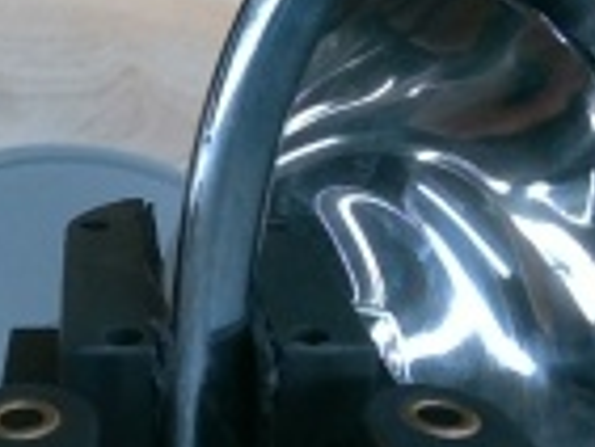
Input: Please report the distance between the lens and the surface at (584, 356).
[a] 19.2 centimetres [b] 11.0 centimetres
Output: [a] 19.2 centimetres
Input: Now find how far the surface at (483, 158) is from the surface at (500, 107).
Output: 1.0 centimetres
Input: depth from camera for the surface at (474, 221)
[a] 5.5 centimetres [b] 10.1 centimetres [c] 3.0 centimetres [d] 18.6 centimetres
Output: [d] 18.6 centimetres
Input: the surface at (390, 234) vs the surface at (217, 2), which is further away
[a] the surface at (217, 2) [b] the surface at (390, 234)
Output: [a] the surface at (217, 2)
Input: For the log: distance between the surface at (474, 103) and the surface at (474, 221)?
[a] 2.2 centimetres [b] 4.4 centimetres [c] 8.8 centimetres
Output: [a] 2.2 centimetres
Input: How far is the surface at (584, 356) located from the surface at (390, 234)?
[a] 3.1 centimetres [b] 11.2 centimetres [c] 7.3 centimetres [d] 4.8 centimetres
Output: [d] 4.8 centimetres
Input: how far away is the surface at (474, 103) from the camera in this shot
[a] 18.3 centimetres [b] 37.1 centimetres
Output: [a] 18.3 centimetres
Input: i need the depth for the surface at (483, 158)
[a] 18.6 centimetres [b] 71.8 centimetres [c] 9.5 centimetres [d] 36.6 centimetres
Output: [a] 18.6 centimetres
